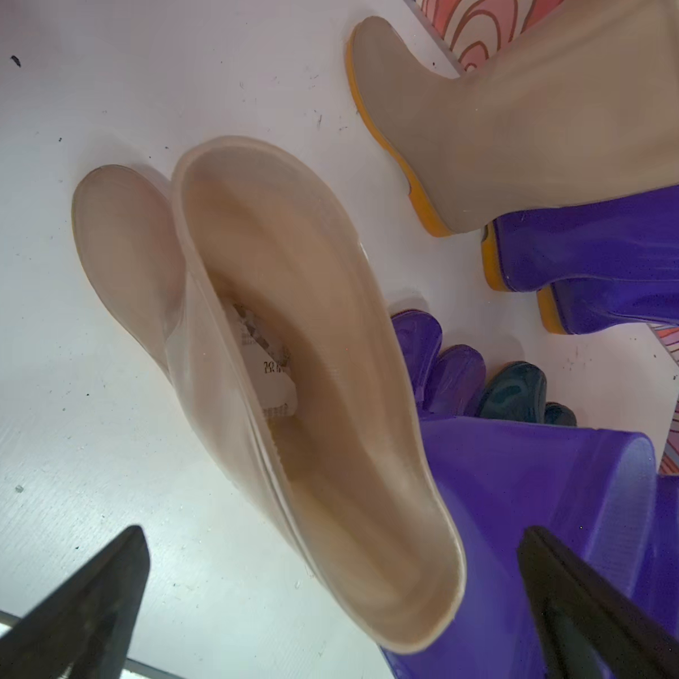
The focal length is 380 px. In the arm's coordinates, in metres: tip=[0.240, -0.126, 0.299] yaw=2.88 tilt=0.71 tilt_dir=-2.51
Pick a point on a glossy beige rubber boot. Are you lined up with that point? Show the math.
Glossy beige rubber boot: pixel (603, 109)
Where the gripper would land if it went straight down: (183, 411)
Gap right in the image ≈ 0.268 m
Gap up in the image ≈ 0.223 m
Image right, in the arm's axes = (cos(yaw), sin(yaw)) = (cos(2.88), sin(2.88)) = (-0.966, 0.259)
Image up, in the arm's axes = (-sin(yaw), cos(yaw)) = (-0.259, -0.966)
Move = gap right × image right + gap up × image up = 0.268 × (-0.966, 0.259) + 0.223 × (-0.259, -0.966) = (-0.317, -0.146) m
New position = tip + move = (0.240, -0.126) + (-0.317, -0.146) = (-0.077, -0.272) m
Length of the move = √((-0.317)² + (-0.146)²) = 0.349 m
Lined up (within 0.02 m)? 0.349 ≥ 0.02, so no
